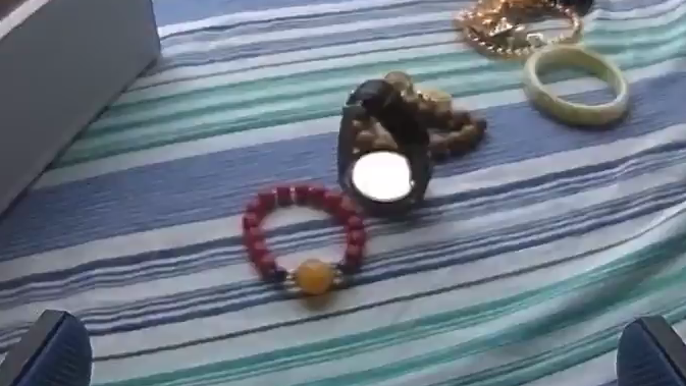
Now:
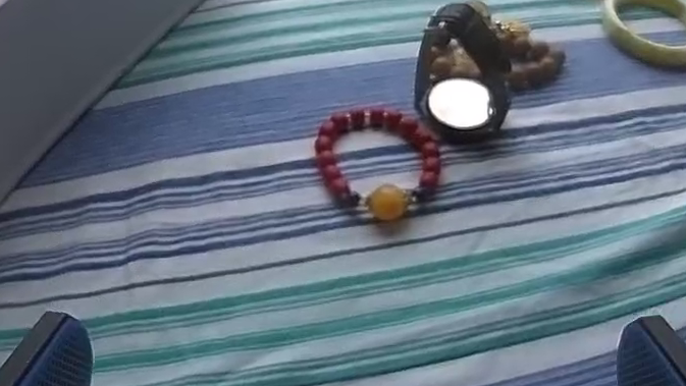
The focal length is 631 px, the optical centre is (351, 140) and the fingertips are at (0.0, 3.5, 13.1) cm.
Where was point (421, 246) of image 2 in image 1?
[347, 317]
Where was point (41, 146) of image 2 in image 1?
out of view
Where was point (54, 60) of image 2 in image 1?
out of view
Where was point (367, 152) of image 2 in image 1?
[293, 227]
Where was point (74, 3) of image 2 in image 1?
[9, 87]
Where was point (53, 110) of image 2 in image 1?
out of view
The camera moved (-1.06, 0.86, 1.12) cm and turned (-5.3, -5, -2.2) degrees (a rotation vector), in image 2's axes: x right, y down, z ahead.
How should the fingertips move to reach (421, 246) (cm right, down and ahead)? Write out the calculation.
Same point in image 1: (347, 317)
Lens distortion: small
Without the rotation = (347, 317) rotated by (5.3, 5, 2.2) degrees = (396, 257)
Parallax in x = 396 − 421 = -25 px
Pixels from centre = 396 − 351 = 45 px
Depth = (focal length × move right − pixels from centre × move ahead) / parallax = (631 × (-1.06) − 45 × 1.12) / (-25) = (-668.86 − 50.4) / (-25) = -719.26 / (-25) = 28.8 cm
Right of the camera = (x − centre x) × depth / focal length = (421 − 351) × 28.8 / 631 = 3.2 cm
Down from the camera = (y − centre y) × depth / focal length = (246 − 140) × 28.8 / 631 = 4.8 cm
Offset = (right, down, depth) − fingertips = (3.2, 4.8, 28.8) − (0.0, 3.5, 13.1) = (3.2, 1.3, 15.7) cm
Between the fingers? no
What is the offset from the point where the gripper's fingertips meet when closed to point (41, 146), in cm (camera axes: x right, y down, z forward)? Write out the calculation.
Same point in image 1: out of view, so can't triangulate
Depth ≈ 33.1 cm
Right of the camera ≈ -17.8 cm
Down from the camera ≈ 0.3 cm
Offset = (right, down, depth) − fingertips = (-17.8, 0.3, 33.1) − (0.0, 3.5, 13.1) = (-17.8, -3.2, 20.0) cm
Between the fingers? no
